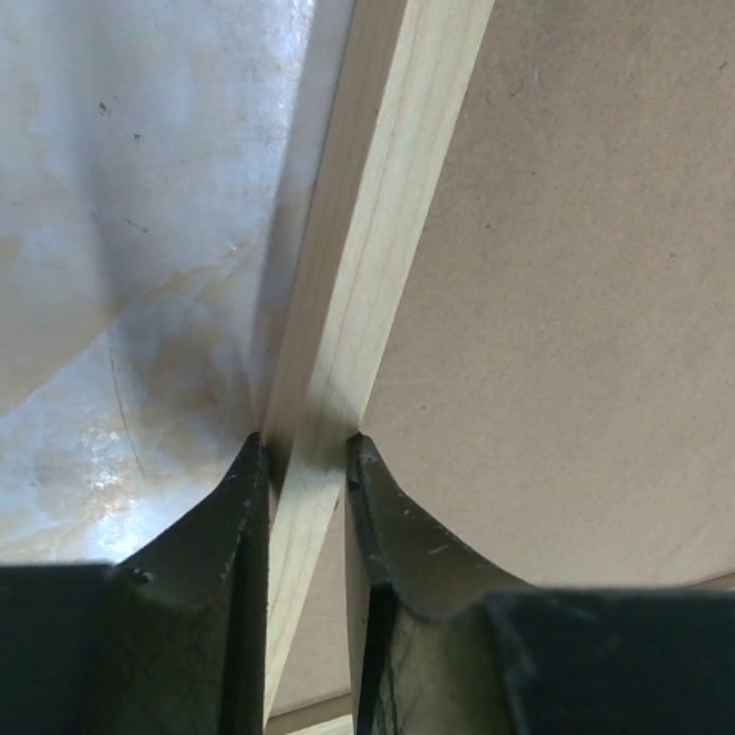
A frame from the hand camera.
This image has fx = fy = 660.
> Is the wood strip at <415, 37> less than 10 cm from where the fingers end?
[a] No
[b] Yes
b
